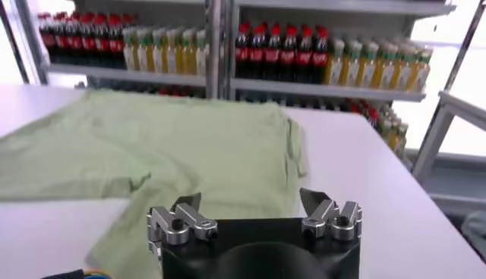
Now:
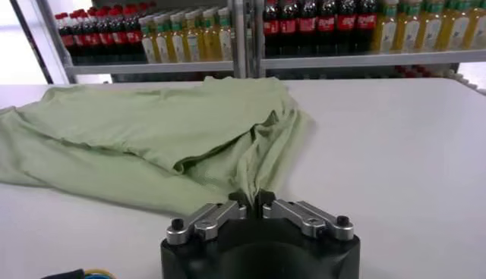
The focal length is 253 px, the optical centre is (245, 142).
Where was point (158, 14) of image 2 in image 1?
[141, 27]
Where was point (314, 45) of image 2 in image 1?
[277, 72]
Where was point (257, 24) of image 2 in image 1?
[230, 49]
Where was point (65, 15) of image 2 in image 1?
[48, 15]
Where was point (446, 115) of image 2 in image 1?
[348, 140]
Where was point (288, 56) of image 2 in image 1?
[254, 79]
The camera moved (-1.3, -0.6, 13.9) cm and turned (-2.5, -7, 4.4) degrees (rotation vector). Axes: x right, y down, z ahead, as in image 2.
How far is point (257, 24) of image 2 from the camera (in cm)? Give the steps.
In image 1: (230, 49)
Lens distortion: small
Without the rotation = (230, 49) rotated by (2.5, 7, -4.4) degrees = (253, 37)
Parallax in y = 37 - 24 = 13 px
Pixels from centre = 37 - 142 = -105 px
Depth = (focal length × move down - pixels from centre × move ahead) / parallax = (253 × (-0.6) - (-105) × 13.9) / 13 = (-151.8 - (-1459.5)) / 13 = 1307.7 / 13 = 100.6 cm
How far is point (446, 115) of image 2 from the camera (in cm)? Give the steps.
In image 1: (348, 140)
Lens distortion: small
Without the rotation = (348, 140) rotated by (2.5, 7, -4.4) degrees = (385, 119)
Parallax in x = 385 - 446 = -61 px
Pixels from centre = 385 - 245 = 140 px
Depth = (focal length × move right - pixels from centre × move ahead) / parallax = (253 × (-1.3) - 140 × 13.9) / (-61) = (-328.9 - 1946) / (-61) = -2274.9 / (-61) = 37.3 cm
